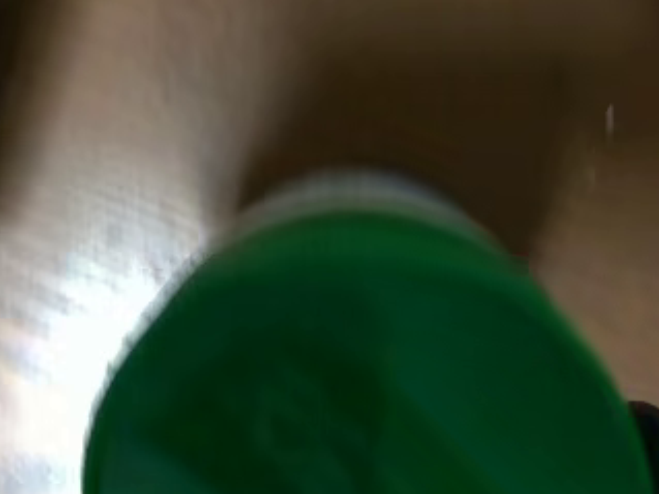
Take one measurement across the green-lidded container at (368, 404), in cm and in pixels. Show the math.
Actual size: about 5.8 cm
Edge pixels: (108, 385), (612, 385)
Size in the image = 612 - 108 = 504 px
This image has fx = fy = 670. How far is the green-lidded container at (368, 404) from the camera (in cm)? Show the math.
Distance = focal length * actual size / size in the image = 670 * 5.8 / 504 = 7.7 cm
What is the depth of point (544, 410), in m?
0.07
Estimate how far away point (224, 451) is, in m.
0.08
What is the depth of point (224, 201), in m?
0.16
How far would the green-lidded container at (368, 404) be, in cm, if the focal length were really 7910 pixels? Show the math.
Distance = focal length * actual size / size in the image = 7910 * 5.8 / 504 = 91.0 cm
